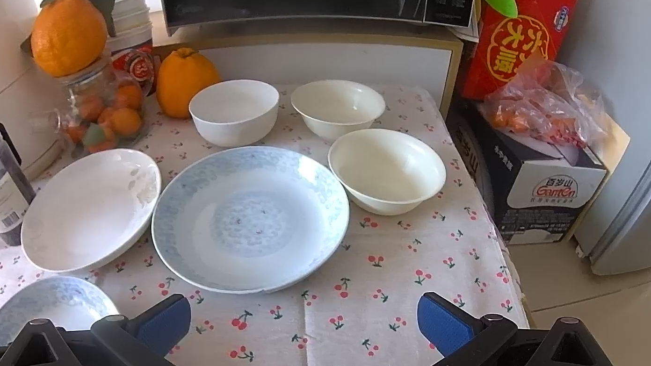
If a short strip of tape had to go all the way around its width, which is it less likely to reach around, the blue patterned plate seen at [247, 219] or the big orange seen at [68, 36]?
the blue patterned plate
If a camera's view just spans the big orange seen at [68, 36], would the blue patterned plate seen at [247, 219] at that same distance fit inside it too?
no
